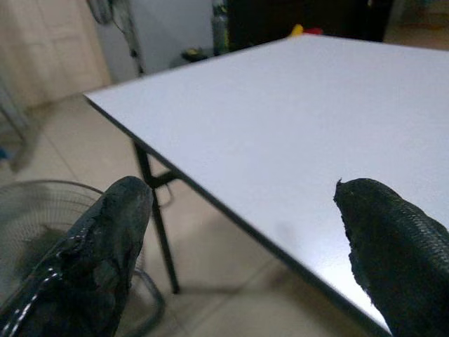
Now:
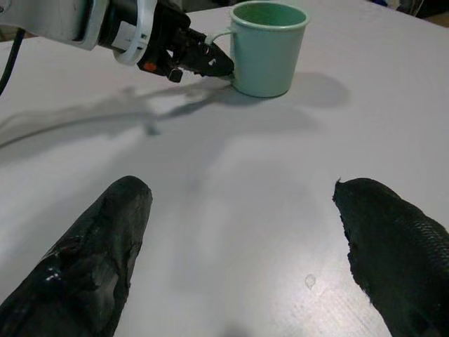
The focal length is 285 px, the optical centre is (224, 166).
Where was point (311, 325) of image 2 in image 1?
hidden
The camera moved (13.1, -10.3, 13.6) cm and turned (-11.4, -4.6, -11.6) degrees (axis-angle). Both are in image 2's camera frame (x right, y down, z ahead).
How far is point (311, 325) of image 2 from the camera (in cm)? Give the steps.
Match in image 1: hidden, so can't triangulate
Depth by eye ~ 16.8 cm
